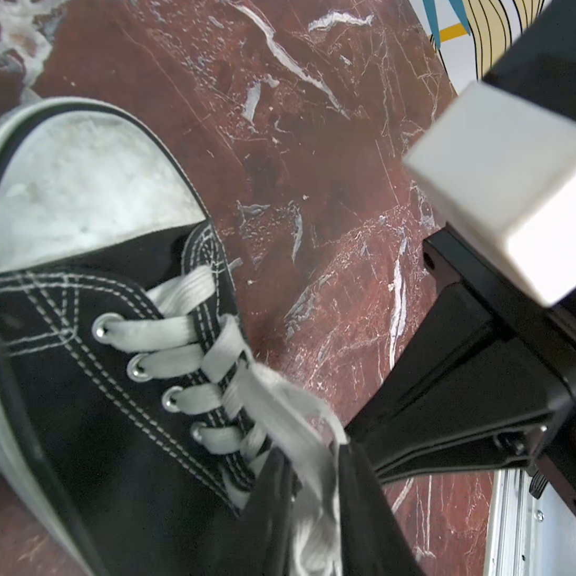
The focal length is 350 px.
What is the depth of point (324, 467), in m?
0.093
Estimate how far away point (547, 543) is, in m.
0.358
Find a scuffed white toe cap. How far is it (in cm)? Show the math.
Pixel: (92, 188)
Edges: (58, 115), (95, 249)
Apparent span = √((95 − 58)² + (249 − 115)²) = 139 px
True span ≈ 4.3 cm
Depth = focal length × true span ÷ apparent span = 350 × 4.3 ÷ 139 = 10.8 cm
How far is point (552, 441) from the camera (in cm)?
12.9
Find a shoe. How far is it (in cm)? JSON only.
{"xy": [124, 403], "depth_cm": 11.9}
